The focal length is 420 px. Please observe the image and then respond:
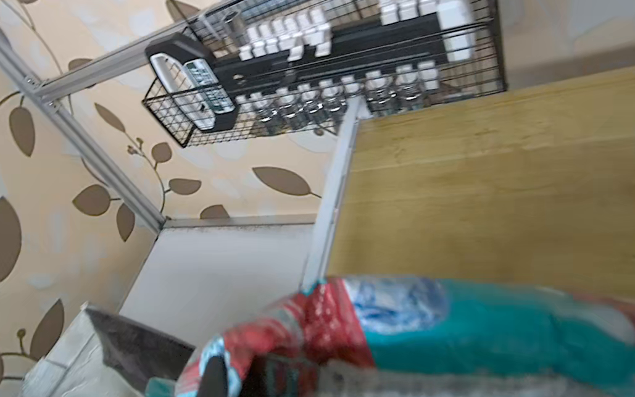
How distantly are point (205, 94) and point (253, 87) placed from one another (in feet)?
0.209

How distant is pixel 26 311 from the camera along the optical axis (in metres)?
0.765

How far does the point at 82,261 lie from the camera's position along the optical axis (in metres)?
0.877

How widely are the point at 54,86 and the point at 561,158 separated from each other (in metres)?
0.801

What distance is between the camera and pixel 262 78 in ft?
1.351

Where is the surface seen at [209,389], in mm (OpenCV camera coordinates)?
(-21, 33, 80)

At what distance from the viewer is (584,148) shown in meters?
0.283

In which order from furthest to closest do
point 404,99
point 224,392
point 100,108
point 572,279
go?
point 100,108 > point 404,99 > point 572,279 > point 224,392

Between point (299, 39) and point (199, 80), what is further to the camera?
point (199, 80)

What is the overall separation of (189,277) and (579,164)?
0.731 meters

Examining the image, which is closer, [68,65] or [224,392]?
[224,392]

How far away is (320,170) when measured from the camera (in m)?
0.749

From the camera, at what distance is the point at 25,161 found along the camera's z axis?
0.762 metres

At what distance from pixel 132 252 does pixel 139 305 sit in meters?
0.188

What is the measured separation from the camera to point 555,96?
317 millimetres

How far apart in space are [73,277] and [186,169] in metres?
0.339

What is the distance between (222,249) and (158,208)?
0.870ft

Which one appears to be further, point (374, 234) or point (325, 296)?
point (374, 234)

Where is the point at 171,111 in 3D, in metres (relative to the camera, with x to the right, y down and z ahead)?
(-0.180, -0.101, 0.483)

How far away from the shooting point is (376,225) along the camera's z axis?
310 millimetres

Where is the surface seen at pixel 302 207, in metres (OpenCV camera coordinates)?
(-0.036, 0.013, 0.844)

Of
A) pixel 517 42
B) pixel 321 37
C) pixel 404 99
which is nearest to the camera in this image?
pixel 321 37

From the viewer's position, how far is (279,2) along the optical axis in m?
0.483
